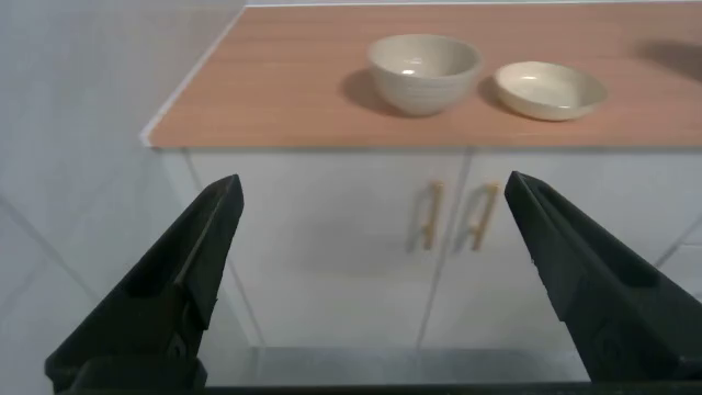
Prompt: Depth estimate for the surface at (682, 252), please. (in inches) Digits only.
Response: 24.5

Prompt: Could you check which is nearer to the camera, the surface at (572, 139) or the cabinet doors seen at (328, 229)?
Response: surface at (572, 139)

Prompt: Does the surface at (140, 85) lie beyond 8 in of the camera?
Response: yes

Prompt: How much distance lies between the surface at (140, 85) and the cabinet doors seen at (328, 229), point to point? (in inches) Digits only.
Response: 13.2

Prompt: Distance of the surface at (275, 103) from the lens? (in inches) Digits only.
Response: 20.4

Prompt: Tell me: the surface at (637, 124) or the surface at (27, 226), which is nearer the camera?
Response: surface at (27, 226)

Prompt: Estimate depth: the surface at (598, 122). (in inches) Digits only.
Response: 18.9

